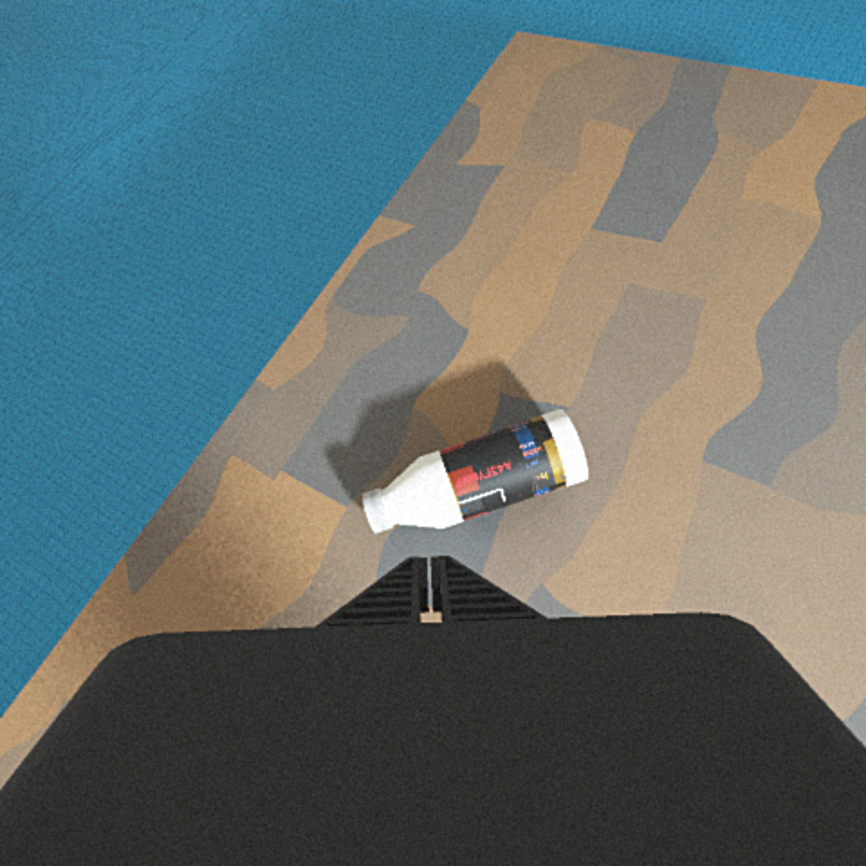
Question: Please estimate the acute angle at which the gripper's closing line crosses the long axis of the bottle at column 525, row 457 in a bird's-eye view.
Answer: About 14 deg

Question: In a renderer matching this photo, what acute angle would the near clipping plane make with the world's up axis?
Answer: About 62 deg

